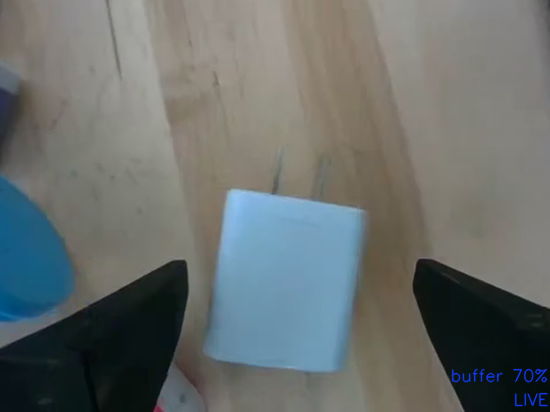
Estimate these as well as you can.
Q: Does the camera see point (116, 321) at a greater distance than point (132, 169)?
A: no
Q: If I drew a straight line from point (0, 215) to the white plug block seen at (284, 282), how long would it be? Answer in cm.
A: 8
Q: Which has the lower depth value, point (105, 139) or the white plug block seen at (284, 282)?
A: white plug block seen at (284, 282)
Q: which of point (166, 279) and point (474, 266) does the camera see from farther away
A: point (474, 266)
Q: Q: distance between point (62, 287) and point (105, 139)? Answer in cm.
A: 5
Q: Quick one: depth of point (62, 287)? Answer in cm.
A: 10
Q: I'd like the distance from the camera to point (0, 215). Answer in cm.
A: 9
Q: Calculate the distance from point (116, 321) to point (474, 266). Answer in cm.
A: 12
